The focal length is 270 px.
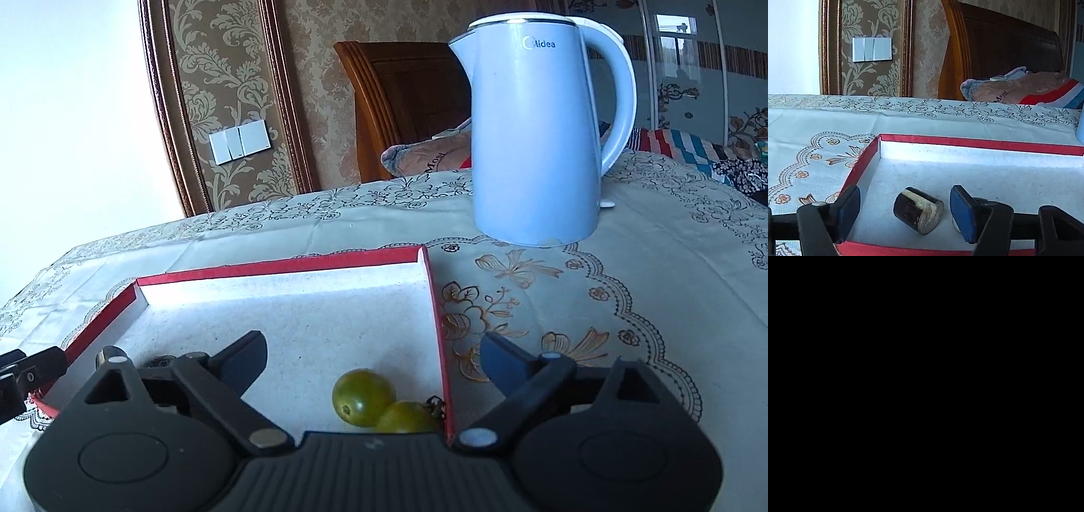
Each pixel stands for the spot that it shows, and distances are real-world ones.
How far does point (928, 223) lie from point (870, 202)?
0.242ft

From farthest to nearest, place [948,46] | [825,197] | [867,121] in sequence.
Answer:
[948,46] → [867,121] → [825,197]

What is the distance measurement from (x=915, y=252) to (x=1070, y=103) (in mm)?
1598

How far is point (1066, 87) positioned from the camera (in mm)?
1618

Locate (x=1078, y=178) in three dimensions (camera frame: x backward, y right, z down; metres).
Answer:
(-0.329, 0.218, 0.071)

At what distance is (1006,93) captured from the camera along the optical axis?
44.51 inches

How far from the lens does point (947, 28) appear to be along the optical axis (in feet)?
4.29

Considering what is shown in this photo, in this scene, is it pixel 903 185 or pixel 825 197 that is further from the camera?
pixel 903 185

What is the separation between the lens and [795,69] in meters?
0.81

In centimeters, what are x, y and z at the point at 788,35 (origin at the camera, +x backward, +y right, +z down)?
(-76.1, -45.0, -30.9)

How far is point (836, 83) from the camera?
2.934 feet

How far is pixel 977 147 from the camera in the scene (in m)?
0.35

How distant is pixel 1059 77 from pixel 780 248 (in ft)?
6.65

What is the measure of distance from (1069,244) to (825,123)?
0.46 m

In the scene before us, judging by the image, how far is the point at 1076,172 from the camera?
13.45 inches

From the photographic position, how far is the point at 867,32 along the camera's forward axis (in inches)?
36.56

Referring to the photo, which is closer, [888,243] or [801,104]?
[888,243]

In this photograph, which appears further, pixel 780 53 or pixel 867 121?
pixel 780 53

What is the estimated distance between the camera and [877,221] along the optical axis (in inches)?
9.38

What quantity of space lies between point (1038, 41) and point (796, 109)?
6.620 ft

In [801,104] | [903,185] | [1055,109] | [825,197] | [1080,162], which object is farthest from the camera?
[1055,109]

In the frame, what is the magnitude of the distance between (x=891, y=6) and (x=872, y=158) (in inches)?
32.80

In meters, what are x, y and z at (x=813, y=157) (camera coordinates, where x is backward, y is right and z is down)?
(-0.345, -0.156, 0.041)
